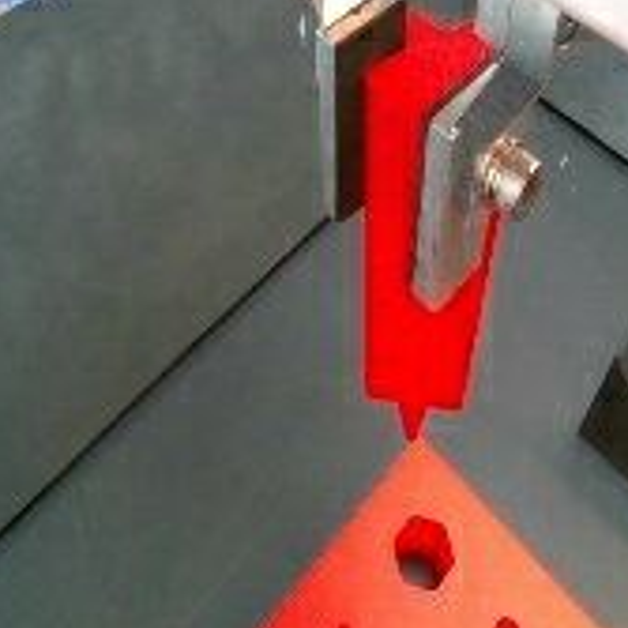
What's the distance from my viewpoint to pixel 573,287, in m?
0.486 metres
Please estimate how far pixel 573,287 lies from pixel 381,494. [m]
0.245 metres
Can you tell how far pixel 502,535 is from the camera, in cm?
33.6 centimetres
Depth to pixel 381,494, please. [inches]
13.9 inches
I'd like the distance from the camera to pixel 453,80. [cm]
13.6 centimetres
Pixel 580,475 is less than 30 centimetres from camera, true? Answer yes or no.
no
